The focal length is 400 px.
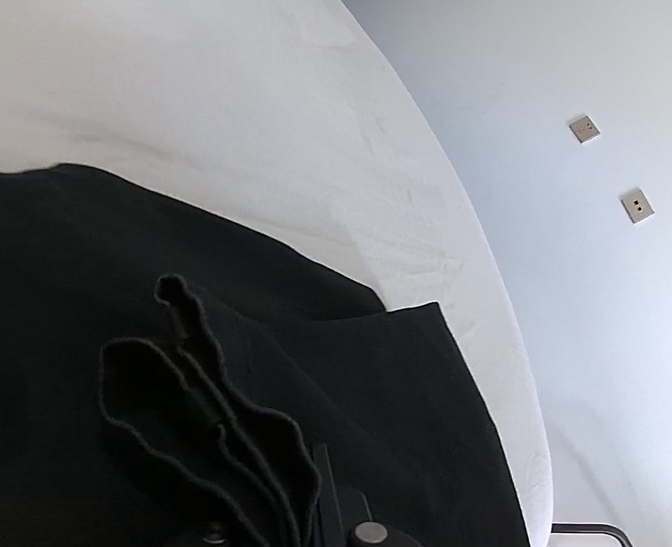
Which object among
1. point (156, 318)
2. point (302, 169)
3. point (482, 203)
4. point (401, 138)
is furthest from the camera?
point (482, 203)

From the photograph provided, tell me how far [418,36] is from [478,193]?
33.29 inches

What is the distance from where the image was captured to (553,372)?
107.2cm

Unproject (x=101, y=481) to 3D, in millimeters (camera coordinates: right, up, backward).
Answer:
(-71, -61, -94)

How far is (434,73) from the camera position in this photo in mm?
1491

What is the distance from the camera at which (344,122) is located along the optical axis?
410 mm

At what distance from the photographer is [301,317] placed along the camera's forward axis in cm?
20.5

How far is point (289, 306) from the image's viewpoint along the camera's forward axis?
0.671 ft

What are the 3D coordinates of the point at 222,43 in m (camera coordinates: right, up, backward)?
(-0.096, 0.219, -0.321)

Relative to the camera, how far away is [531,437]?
1.193 ft

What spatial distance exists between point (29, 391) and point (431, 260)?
35.6 cm

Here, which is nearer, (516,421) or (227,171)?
(227,171)

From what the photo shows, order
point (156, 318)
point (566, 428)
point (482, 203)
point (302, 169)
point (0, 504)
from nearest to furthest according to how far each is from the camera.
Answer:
point (0, 504) < point (156, 318) < point (302, 169) < point (566, 428) < point (482, 203)

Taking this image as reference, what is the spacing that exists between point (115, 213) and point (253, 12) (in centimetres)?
40.7

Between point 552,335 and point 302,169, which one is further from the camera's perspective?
point 552,335

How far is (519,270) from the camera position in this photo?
3.902ft

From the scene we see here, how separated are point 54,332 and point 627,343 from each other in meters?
1.274

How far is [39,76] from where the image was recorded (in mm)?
163

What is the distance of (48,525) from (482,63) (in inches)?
67.11

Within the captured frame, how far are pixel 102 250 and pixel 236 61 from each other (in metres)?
0.259

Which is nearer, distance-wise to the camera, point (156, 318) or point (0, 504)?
point (0, 504)

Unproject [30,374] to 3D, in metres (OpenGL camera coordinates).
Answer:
(-0.096, -0.028, -0.097)

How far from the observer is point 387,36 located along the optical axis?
5.531 feet
